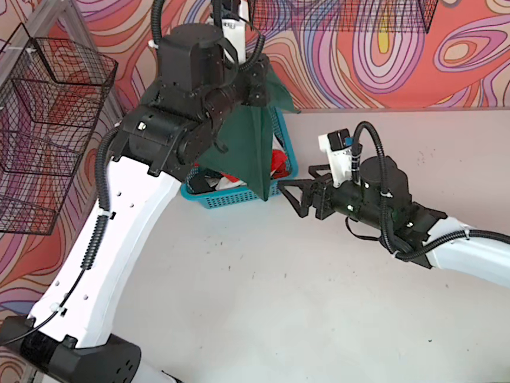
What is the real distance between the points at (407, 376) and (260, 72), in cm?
61.5
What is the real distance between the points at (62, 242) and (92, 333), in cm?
68.5
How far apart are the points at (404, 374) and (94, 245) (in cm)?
63.6
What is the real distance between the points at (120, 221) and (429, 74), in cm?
97.9
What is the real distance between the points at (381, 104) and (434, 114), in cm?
15.8
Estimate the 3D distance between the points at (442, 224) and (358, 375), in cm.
37.0
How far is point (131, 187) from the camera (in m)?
0.431
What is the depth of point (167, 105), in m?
0.488
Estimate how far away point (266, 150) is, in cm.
113.5
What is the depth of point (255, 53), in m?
0.534
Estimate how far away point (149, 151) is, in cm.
44.1
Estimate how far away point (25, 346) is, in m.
0.427
